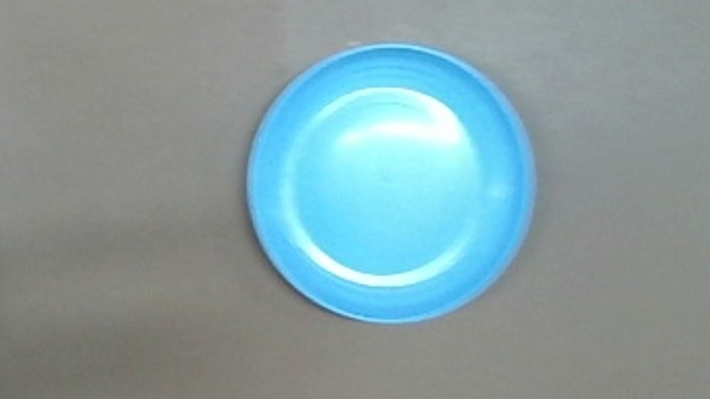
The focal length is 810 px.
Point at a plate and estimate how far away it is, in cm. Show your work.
Position in the image: (391, 186)
Opposite edges: (247, 183), (533, 183)
Apparent size = 533 - 247 = 286 px
Real size: about 20.0 cm
Distance = focal length * real size / apparent size = 810 * 20.0 / 286 = 56.6 cm
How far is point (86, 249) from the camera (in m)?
0.606
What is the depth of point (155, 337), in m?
0.606
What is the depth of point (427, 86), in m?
0.575
